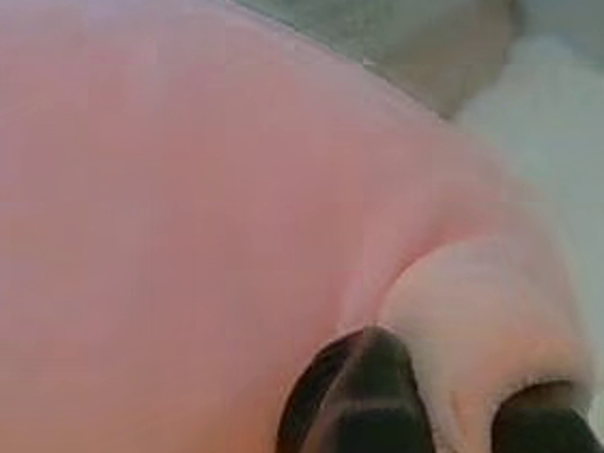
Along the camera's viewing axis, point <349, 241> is 12 centimetres out.
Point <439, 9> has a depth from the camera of 89 centimetres.
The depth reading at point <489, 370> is 8 centimetres.
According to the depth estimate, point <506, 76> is 98 centimetres from the camera.
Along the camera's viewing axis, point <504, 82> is 95 centimetres out.
